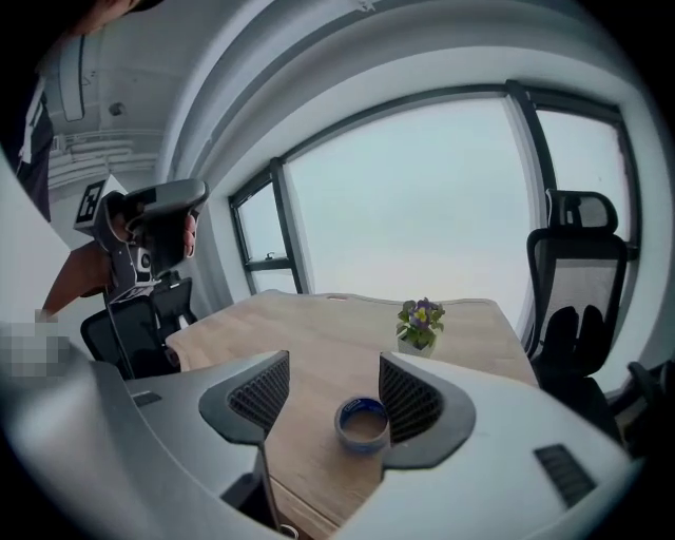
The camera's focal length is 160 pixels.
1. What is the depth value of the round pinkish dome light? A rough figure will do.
This photo doesn't show any round pinkish dome light.
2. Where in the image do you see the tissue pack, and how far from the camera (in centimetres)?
I can't tell, because I don't see any tissue pack.
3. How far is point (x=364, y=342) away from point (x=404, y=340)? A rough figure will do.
roughly 14 centimeters
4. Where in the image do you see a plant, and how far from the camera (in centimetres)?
(x=421, y=322), 28 centimeters
